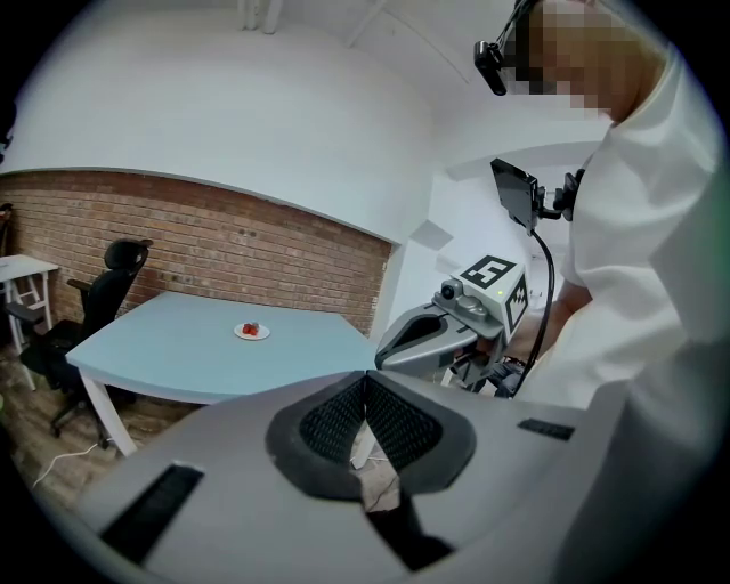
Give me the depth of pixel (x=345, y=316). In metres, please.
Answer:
1.395m
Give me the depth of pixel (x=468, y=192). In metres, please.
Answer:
1.614m
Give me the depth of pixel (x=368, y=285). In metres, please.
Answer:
1.454m
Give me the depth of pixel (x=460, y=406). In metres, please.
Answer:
0.063m
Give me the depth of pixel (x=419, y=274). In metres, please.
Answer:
1.443m
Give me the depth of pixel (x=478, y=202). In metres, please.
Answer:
1.782m
